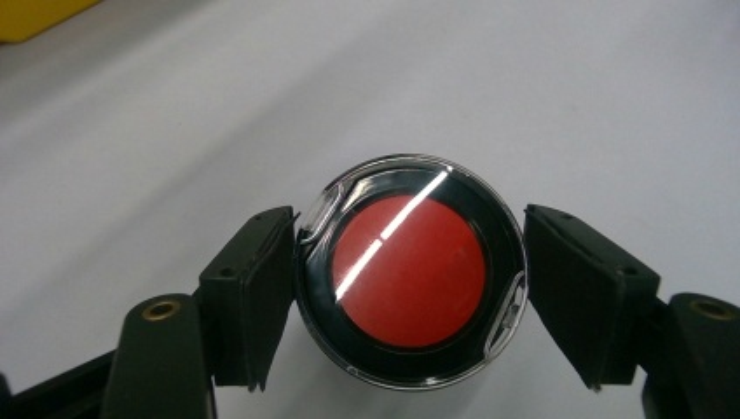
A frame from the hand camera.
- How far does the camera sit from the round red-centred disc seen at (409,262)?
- 86 millimetres
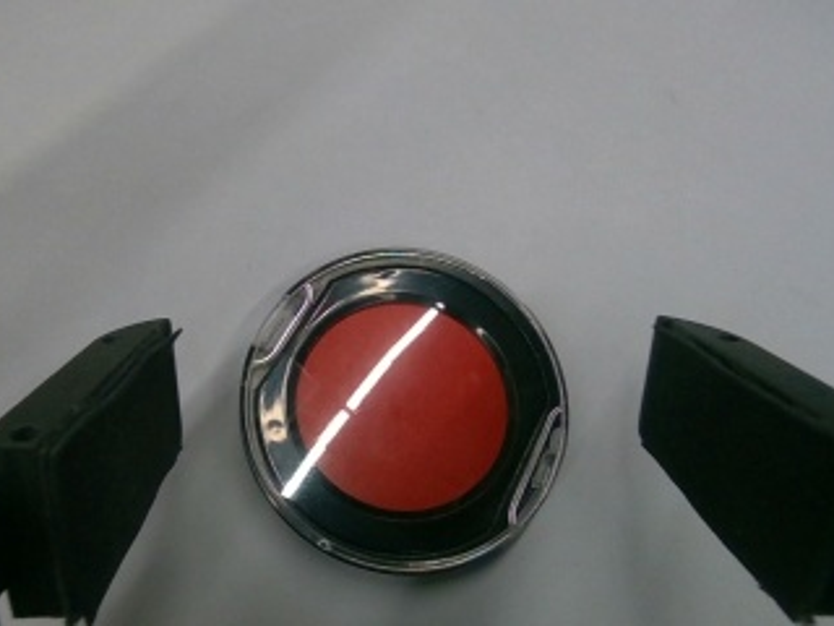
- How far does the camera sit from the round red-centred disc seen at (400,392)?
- 108 millimetres
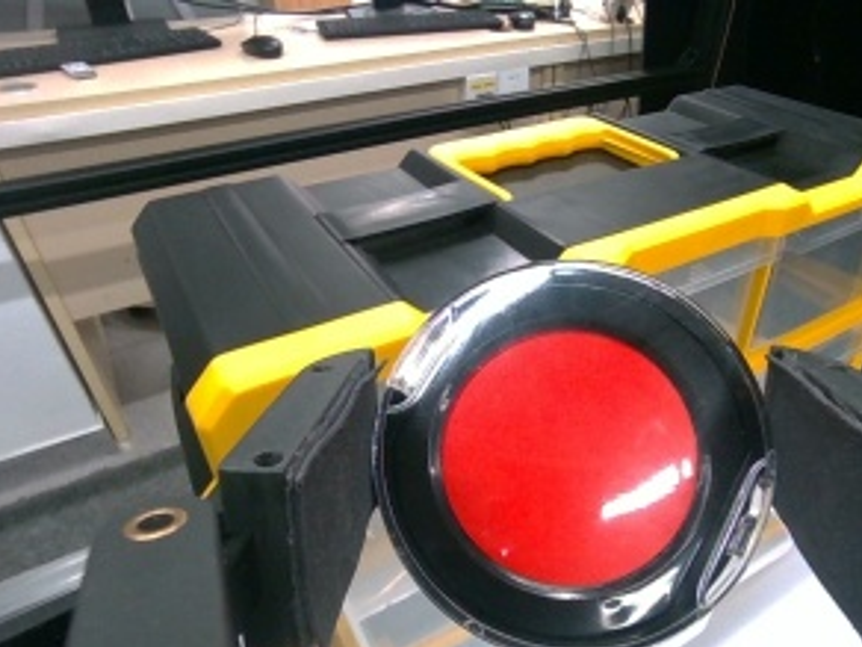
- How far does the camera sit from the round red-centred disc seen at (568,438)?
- 84 millimetres
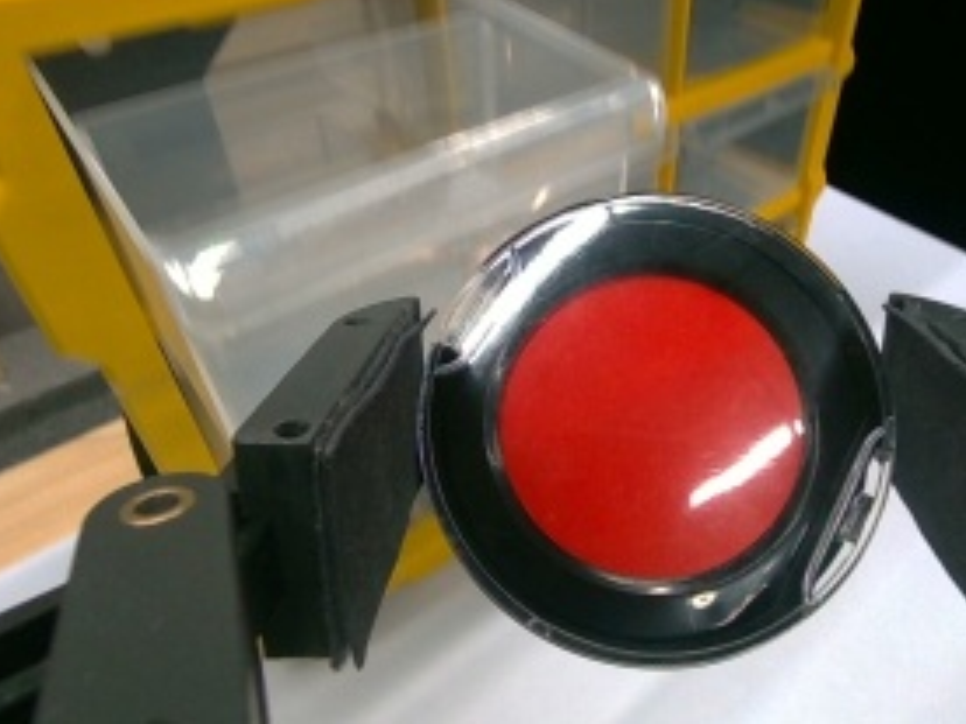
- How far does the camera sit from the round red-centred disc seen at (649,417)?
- 84 millimetres
